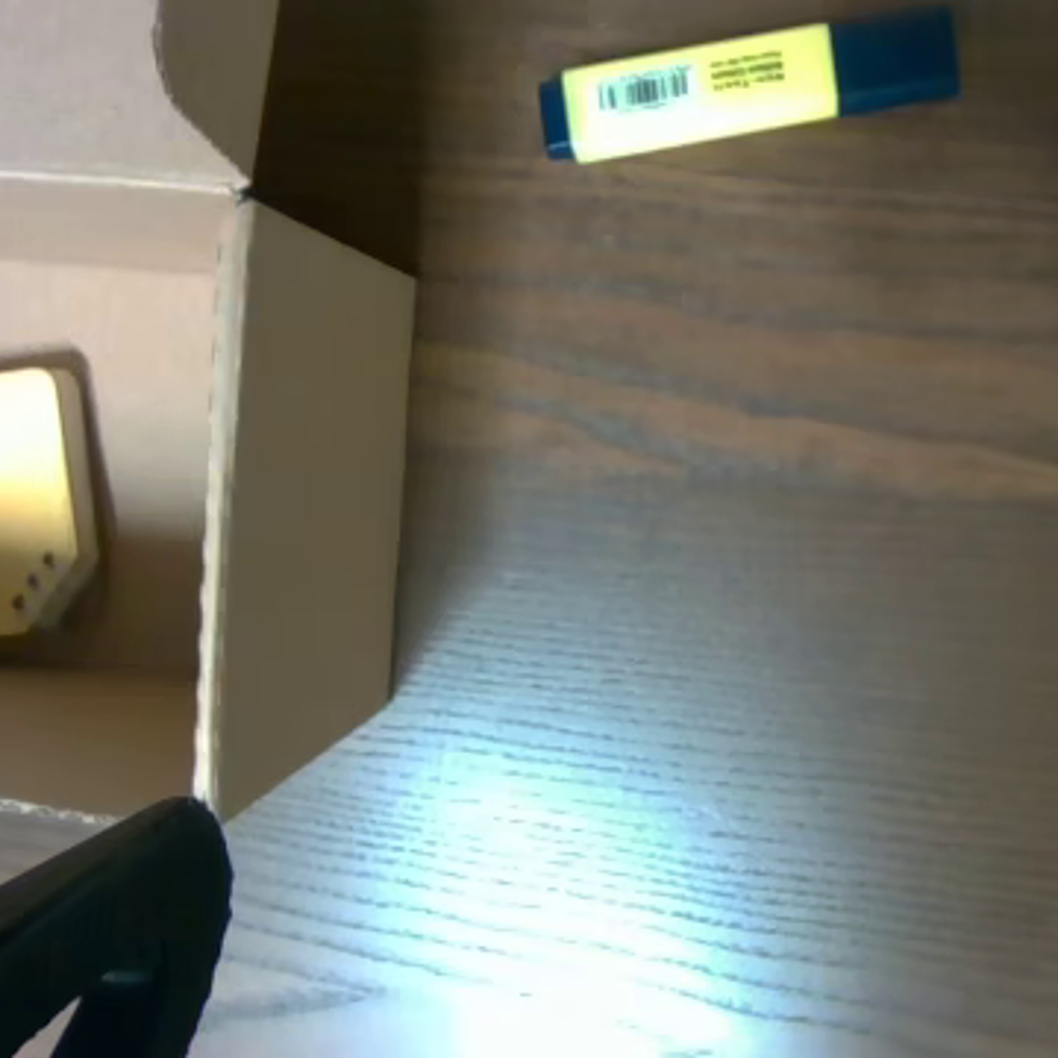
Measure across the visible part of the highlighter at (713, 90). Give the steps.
Physical size ≈ 11.3 cm
Endpoints: (544, 121), (952, 48)
Size in the image = √((952 − 544)² + (121 − 48)²) = 414 px
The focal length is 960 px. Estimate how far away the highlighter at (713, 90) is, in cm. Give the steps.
Depth = focal length × physical size ÷ size in the image = 960 × 11.3 ÷ 414 = 26.2 cm
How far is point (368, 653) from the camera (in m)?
0.281
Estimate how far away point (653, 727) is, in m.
0.294
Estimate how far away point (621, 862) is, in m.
0.299
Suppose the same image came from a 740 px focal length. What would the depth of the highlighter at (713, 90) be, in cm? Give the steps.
Depth = focal length × physical size ÷ size in the image = 740 × 11.3 ÷ 414 = 20.2 cm
